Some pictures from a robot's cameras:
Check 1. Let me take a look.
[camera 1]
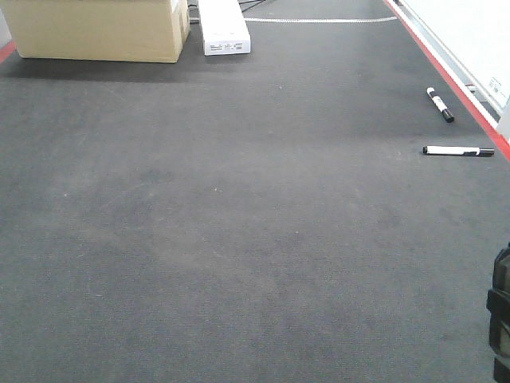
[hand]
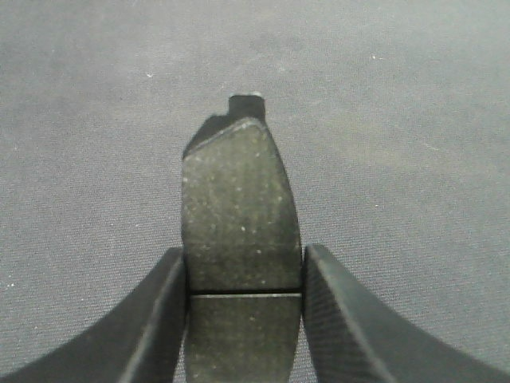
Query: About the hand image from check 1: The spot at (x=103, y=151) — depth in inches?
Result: 15.1 inches.
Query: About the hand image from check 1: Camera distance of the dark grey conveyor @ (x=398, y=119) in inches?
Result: 16.8 inches.
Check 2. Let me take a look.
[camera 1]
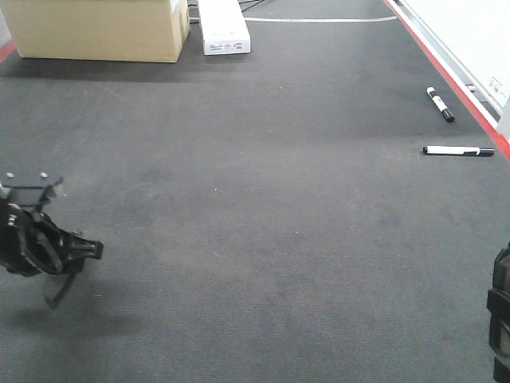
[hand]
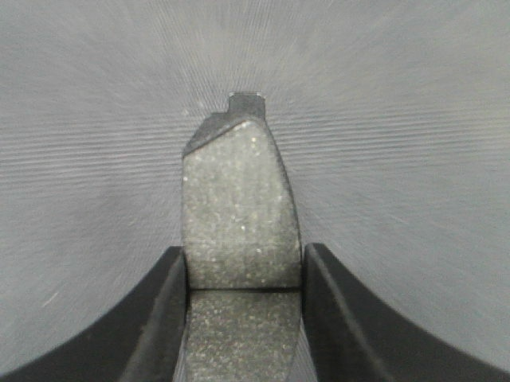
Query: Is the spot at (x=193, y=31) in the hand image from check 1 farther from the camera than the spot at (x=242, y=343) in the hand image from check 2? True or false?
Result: True.
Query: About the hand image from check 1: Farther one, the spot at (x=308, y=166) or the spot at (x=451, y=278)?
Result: The spot at (x=308, y=166).
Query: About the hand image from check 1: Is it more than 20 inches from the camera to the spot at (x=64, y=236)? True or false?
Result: False.
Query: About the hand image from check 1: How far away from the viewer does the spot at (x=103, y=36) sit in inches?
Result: 19.5 inches.
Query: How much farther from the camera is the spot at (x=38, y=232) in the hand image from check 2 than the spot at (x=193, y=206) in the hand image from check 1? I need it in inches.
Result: 3.2 inches.
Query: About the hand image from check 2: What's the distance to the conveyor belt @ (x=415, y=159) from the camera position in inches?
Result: 7.8 inches.
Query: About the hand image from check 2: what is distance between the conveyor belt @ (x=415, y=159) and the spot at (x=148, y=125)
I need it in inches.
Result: 5.3 inches.
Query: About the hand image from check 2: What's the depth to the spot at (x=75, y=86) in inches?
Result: 7.8 inches.
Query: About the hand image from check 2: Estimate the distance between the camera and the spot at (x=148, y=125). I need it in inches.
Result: 7.8 inches.
